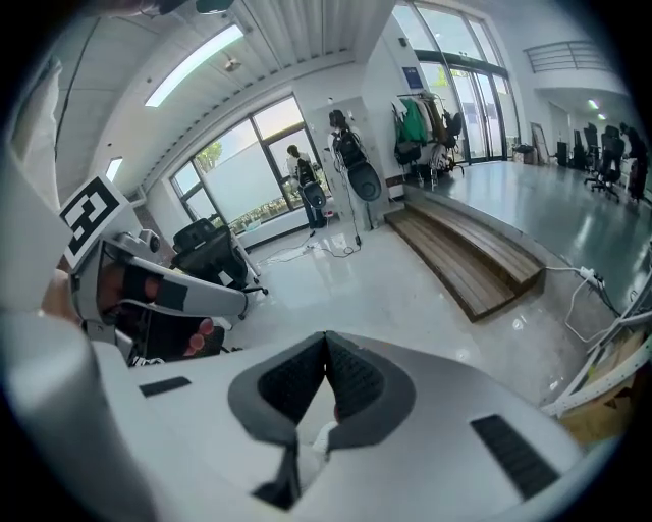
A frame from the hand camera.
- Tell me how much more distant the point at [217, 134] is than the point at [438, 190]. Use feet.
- 1.6 ft
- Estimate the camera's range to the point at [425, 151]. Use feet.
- 7.1 ft
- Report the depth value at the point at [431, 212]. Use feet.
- 5.0 ft
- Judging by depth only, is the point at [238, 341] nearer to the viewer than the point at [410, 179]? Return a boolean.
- true
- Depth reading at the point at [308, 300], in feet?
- 4.6 ft
